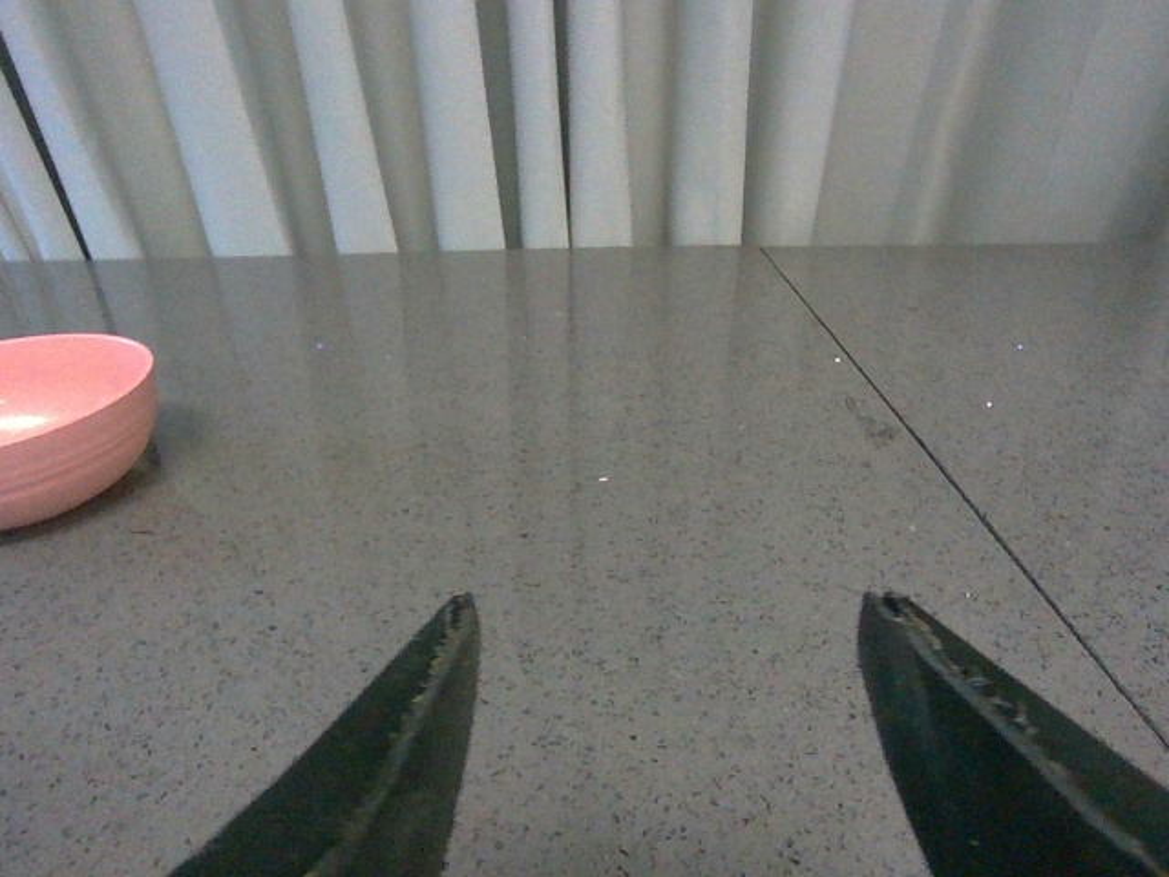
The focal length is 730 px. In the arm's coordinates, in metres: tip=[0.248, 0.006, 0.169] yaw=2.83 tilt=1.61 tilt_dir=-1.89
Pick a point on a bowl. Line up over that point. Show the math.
Bowl: pixel (79, 393)
Where the gripper would land: below the picture
Error right in the picture ≈ -0.285 m
Error up in the picture ≈ 0.282 m
Picture right, in the arm's axes = (cos(yaw), sin(yaw)) = (cos(2.83), sin(2.83)) = (-0.952, 0.307)
Picture up, in the arm's axes = (-sin(yaw), cos(yaw)) = (-0.307, -0.952)
Move = error right × picture right + error up × picture up = -0.285 × (-0.952, 0.307) + 0.282 × (-0.307, -0.952) = (0.185, -0.356) m
Target = tip + move = (0.248, 0.006) + (0.185, -0.356) = (0.433, -0.350) m
Length of the move = √(0.185² + (-0.356)²) = 0.401 m
Already lined up (within 0.02 m)? 0.401 ≥ 0.02, so no
